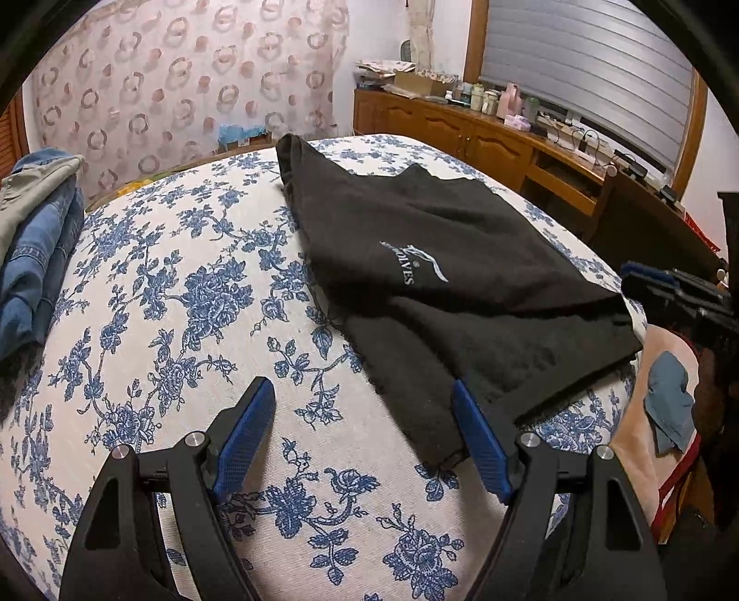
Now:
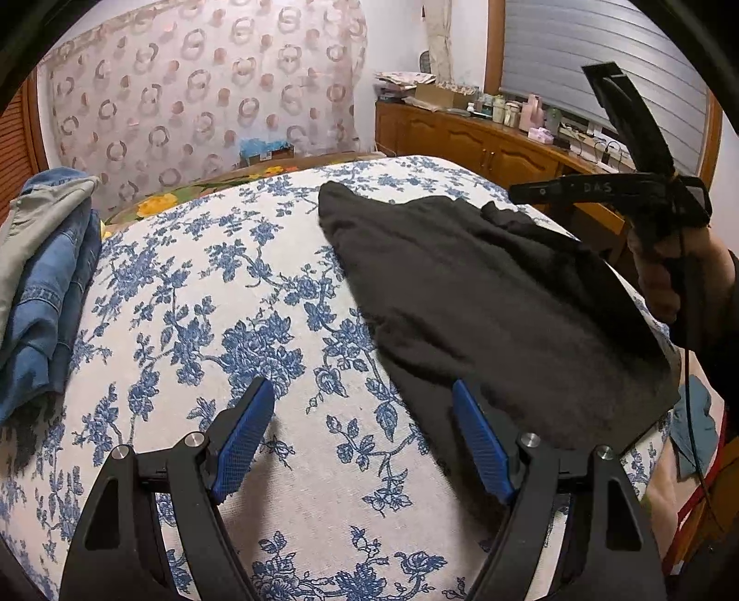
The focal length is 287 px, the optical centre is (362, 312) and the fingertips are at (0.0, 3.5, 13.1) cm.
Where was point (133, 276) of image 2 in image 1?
[112, 241]
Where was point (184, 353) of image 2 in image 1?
[152, 295]
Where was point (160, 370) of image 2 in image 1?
[130, 311]
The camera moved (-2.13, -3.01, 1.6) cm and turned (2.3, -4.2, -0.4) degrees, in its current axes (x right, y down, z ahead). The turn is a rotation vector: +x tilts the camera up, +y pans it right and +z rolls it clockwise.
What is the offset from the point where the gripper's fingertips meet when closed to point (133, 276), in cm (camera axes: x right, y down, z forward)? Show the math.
Match in image 1: (112, 241)
Lens distortion: too large to triangulate
Estimated depth ≈ 19.6 cm
Right of the camera ≈ -20.6 cm
Down from the camera ≈ -3.3 cm
Offset = (right, down, depth) - fingertips = (-20.6, -3.3, 19.6) - (0.0, 3.5, 13.1) = (-20.6, -6.8, 6.5) cm
If I closed now, would that point be between the fingertips? no
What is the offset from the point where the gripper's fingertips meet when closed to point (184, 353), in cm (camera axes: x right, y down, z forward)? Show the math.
Match in image 1: (152, 295)
Lens distortion: too large to triangulate
Estimated depth ≈ 14.6 cm
Right of the camera ≈ -10.6 cm
Down from the camera ≈ 2.4 cm
Offset = (right, down, depth) - fingertips = (-10.6, 2.4, 14.6) - (0.0, 3.5, 13.1) = (-10.6, -1.1, 1.5) cm
If I closed now, would that point be between the fingertips? no
